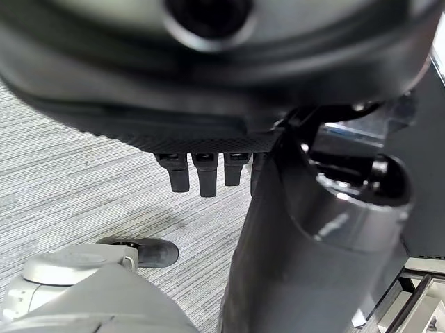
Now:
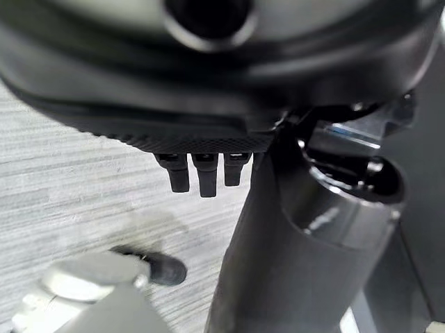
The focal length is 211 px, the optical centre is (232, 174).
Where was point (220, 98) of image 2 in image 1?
on the gripper
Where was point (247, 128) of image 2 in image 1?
on the gripper
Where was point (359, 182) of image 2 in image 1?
on the gripper
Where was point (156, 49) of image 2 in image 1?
on the gripper
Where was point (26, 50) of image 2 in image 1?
on the gripper
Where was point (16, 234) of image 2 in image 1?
out of view
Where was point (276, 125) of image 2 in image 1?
on the gripper
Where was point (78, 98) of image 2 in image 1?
on the gripper
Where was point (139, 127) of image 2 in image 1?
on the gripper
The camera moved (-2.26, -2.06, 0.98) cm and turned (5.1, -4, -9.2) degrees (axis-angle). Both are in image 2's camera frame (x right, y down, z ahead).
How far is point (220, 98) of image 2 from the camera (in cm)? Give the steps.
In image 1: it moves with the camera, so can't triangulate
Depth ≈ 5.5 cm
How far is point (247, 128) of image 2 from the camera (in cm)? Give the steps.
In image 1: it moves with the camera, so can't triangulate
Depth ≈ 7.0 cm
